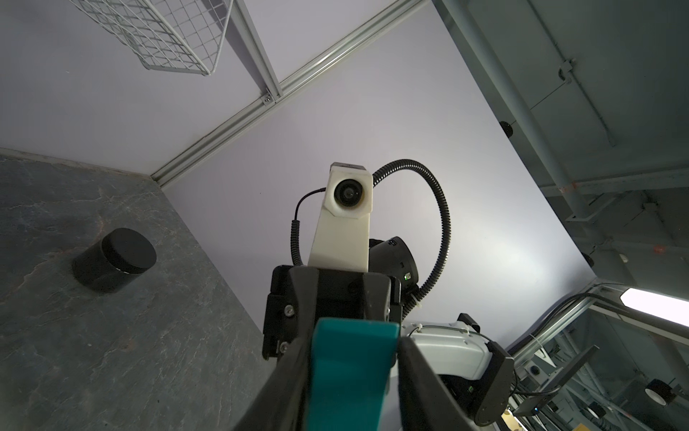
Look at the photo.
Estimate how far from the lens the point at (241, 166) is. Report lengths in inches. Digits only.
27.1
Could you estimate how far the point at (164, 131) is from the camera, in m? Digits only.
0.545
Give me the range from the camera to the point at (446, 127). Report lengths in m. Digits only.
0.738
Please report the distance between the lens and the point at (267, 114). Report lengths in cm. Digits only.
69.6
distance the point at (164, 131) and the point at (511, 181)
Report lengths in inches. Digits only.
37.0
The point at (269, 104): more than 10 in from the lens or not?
Yep
